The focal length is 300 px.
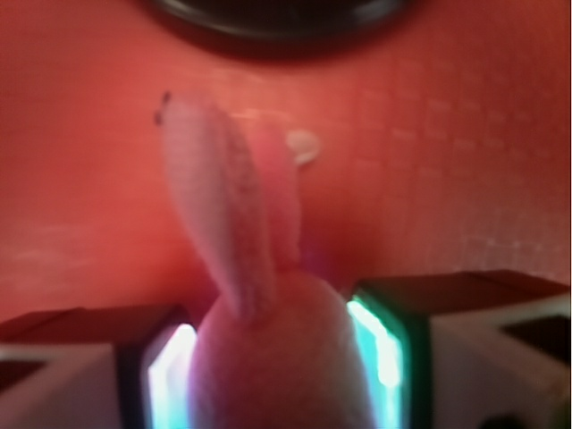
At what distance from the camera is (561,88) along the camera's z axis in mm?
96
